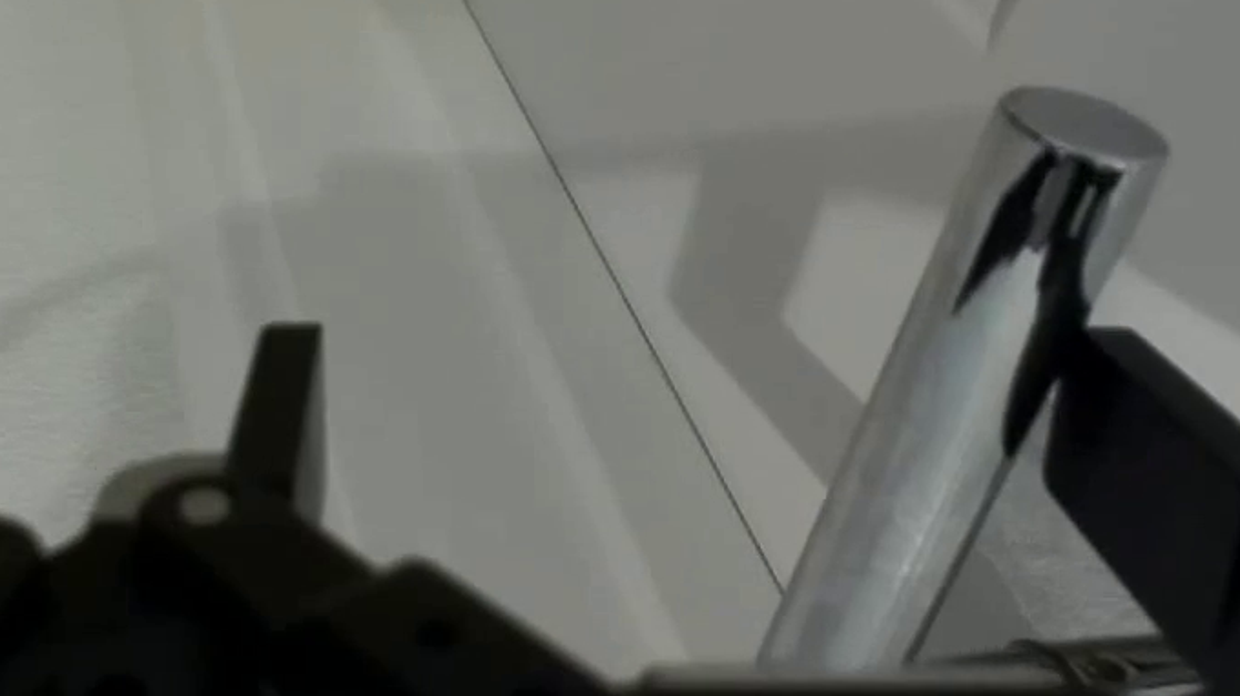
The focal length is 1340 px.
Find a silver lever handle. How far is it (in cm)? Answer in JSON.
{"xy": [945, 423], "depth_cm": 17.3}
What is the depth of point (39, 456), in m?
0.472
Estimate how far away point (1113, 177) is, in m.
0.150
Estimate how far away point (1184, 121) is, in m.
0.214
